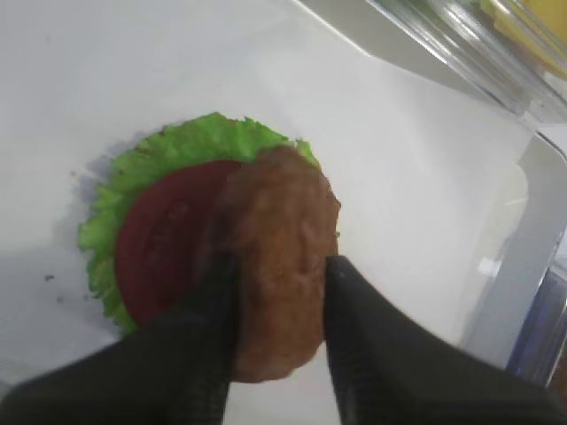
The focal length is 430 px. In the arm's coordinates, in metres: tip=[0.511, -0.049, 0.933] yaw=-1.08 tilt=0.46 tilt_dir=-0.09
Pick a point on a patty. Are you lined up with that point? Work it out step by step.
Patty: pixel (279, 222)
Spot straight below the gripper: (284, 317)
Error right in the picture: about -0.001 m
Error up in the picture: about 0.026 m
Picture right, in the arm's axes = (cos(yaw), sin(yaw)) = (cos(-1.08), sin(-1.08)) = (0.471, -0.882)
Picture up, in the arm's axes = (-sin(yaw), cos(yaw)) = (0.882, 0.471)
Move = error right * picture right + error up * picture up = -0.001 * (0.471, -0.882) + 0.026 * (0.882, 0.471) = (0.022, 0.013) m
Goal = tip + move = (0.511, -0.049) + (0.022, 0.013) = (0.533, -0.036) m
Distance to move = sqrt(0.022^2 + 0.013^2) = 0.026 m
Lined up (within 0.02 m)? 0.026 >= 0.02, so no
